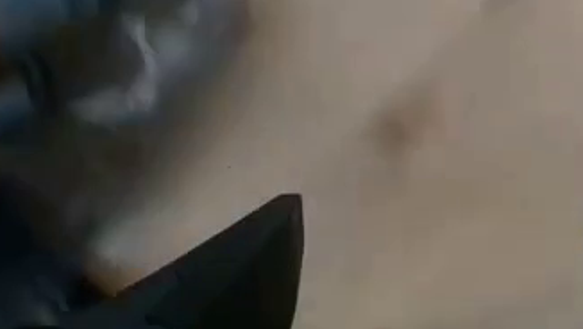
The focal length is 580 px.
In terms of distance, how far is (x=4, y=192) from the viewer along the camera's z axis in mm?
355

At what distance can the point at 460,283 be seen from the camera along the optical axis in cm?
32.9

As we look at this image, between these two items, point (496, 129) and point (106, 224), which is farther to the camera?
point (106, 224)

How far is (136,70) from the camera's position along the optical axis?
0.320 metres

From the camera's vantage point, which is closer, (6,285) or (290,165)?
(290,165)

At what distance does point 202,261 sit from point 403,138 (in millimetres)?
238

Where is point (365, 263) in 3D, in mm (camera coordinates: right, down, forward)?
(44, 57, 336)

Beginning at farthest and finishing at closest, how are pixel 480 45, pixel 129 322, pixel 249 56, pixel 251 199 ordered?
1. pixel 251 199
2. pixel 249 56
3. pixel 480 45
4. pixel 129 322

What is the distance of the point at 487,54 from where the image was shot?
0.281 m

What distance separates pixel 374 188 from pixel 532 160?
87mm

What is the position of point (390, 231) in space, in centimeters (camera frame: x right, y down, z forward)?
(5.7, 3.8, 32.6)

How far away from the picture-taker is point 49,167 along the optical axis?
0.350m

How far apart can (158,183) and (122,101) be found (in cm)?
5.0

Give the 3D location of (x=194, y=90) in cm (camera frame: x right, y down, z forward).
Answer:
(-5.1, -4.0, 31.8)

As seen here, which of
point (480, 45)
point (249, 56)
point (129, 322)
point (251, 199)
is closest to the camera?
point (129, 322)

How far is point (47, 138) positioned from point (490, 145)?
24.4 cm

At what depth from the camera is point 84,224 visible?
360 mm

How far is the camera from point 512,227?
0.311 m

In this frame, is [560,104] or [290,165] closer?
[560,104]

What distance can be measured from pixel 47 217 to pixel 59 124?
0.058 metres

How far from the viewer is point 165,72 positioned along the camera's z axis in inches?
12.50

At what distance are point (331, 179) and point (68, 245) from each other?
16.2 centimetres

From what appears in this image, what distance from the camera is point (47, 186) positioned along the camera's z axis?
35.4cm
